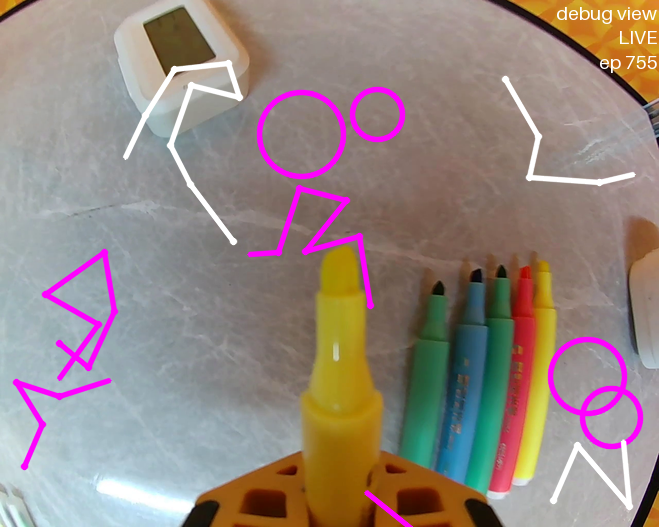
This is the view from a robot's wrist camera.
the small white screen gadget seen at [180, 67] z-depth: 11.6 centimetres
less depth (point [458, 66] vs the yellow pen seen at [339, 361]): the yellow pen seen at [339, 361]
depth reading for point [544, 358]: 14.5 centimetres
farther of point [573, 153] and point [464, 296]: point [573, 153]
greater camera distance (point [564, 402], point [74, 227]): point [564, 402]
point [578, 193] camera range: 17.9 centimetres
